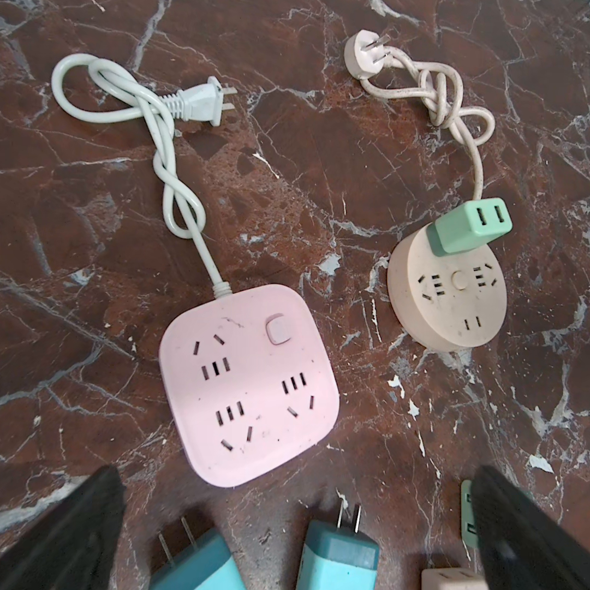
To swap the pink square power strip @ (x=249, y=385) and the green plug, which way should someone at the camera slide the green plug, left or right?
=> left
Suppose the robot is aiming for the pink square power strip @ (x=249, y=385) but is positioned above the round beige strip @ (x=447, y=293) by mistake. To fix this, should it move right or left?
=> left
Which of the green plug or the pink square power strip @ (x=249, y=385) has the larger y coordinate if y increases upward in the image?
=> the green plug
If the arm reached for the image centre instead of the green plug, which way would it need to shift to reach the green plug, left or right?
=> right
